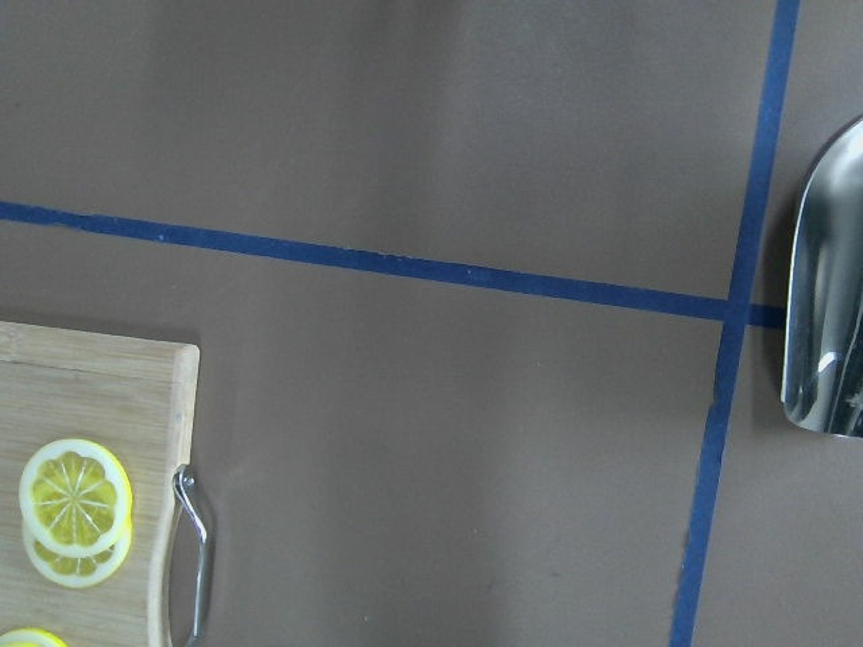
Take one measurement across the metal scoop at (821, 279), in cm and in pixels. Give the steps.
Physical size ~ 12.3 cm
Opposite edges: (821, 148), (821, 432)
Size in the image = 432 - 148 = 284 px
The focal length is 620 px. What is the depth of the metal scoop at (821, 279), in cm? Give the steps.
Distance = focal length * physical size / size in the image = 620 * 12.3 / 284 = 26.9 cm
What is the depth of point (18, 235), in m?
0.330
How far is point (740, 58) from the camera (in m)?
0.282
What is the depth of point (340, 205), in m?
0.307
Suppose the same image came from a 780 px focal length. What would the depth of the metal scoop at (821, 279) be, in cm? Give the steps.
Distance = focal length * physical size / size in the image = 780 * 12.3 / 284 = 33.8 cm
